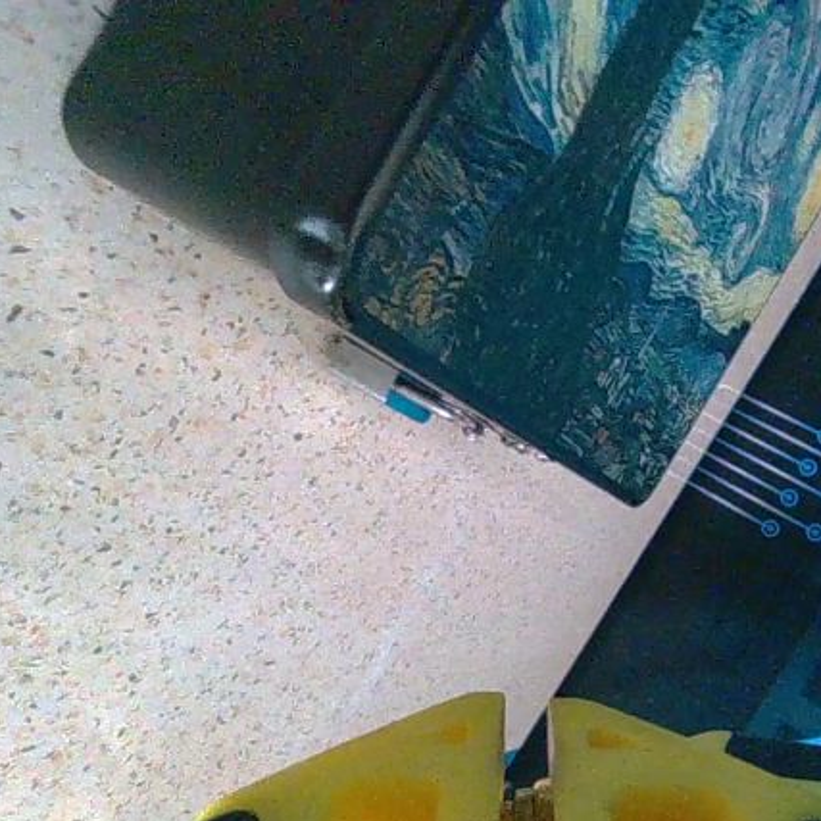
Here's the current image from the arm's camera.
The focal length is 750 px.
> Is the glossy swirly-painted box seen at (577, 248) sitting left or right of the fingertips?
right
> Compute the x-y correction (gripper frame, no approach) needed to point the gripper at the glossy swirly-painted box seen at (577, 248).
1 centimetre to the right and 4 centimetres up
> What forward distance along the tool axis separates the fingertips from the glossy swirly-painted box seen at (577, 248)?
11 centimetres
